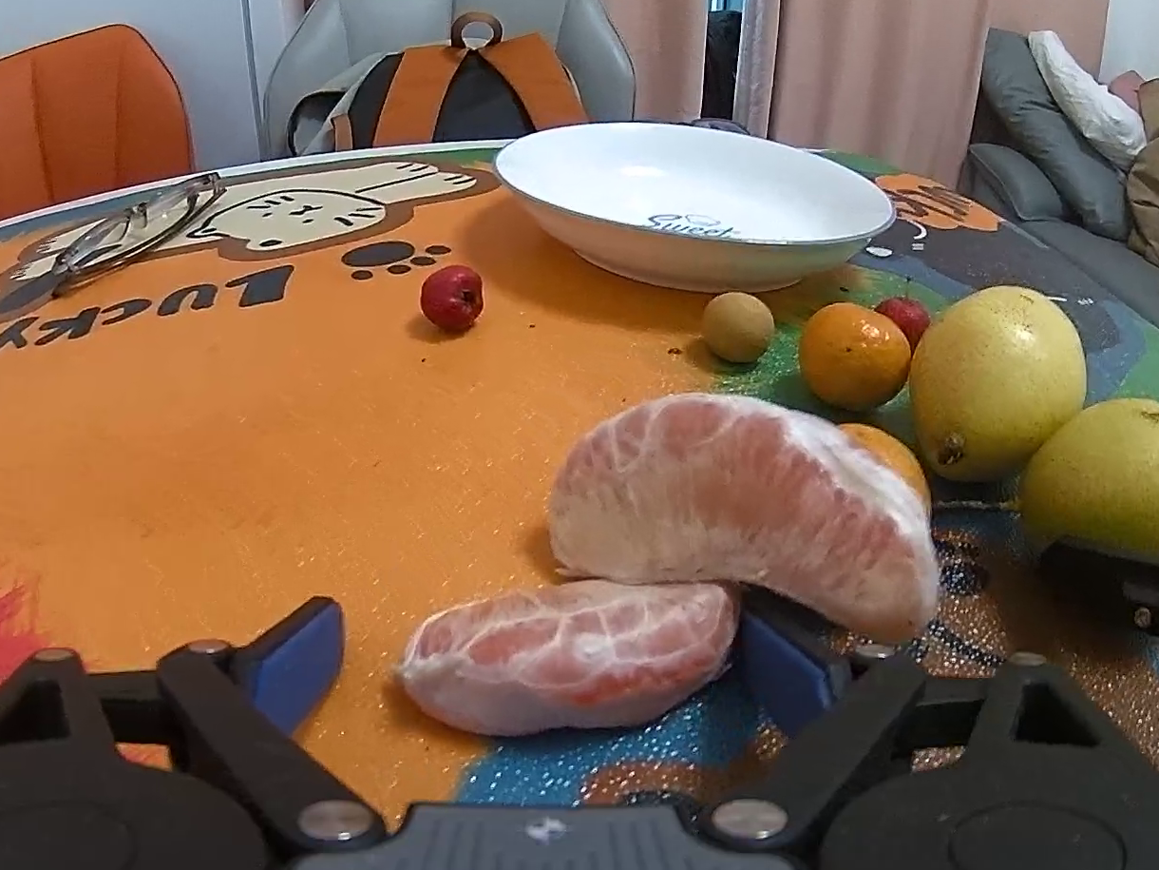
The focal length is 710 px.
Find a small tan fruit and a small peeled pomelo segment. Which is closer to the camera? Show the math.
Small tan fruit: at (737, 324), depth ≈ 24.3 cm
Small peeled pomelo segment: at (571, 657), depth ≈ 12.7 cm
Compare the depths: 12.7 < 24.3
Closer to the camera: small peeled pomelo segment
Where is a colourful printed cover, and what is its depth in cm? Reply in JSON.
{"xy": [172, 439], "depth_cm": 21.6}
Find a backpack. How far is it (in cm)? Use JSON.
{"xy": [456, 92], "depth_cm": 73.3}
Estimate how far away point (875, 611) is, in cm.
12.5
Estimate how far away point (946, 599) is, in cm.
16.6
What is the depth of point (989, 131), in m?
1.682
